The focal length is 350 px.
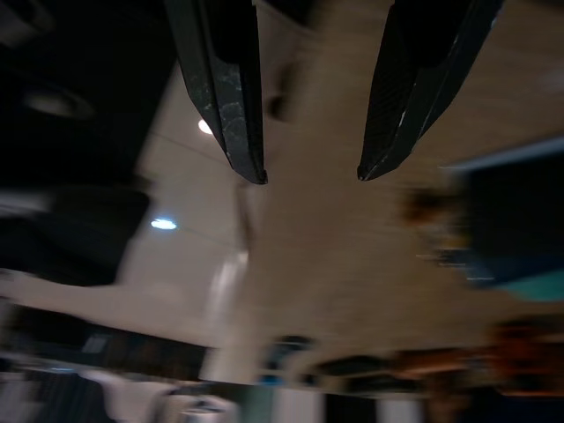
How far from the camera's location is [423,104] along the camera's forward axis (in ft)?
0.234

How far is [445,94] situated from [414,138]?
0.48 inches

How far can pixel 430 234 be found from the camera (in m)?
0.286

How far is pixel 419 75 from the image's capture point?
66 mm

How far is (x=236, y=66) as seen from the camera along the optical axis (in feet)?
0.215

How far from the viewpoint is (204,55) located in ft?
0.213

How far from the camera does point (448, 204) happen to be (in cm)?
25.5

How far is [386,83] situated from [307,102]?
0.111 m

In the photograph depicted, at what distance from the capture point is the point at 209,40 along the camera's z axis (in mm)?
63

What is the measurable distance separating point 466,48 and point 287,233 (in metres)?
0.259

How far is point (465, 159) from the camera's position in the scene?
0.721 ft

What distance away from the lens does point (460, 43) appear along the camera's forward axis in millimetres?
62

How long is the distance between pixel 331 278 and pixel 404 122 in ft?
1.114

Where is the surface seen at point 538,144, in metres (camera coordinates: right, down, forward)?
(0.153, -0.044, 0.205)

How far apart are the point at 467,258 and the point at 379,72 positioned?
0.226 m

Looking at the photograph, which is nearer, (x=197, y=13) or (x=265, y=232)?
(x=197, y=13)

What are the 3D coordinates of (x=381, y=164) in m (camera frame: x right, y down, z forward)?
(0.026, -0.014, 0.090)

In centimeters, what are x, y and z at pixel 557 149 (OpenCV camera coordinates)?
(16.6, -4.2, 20.7)
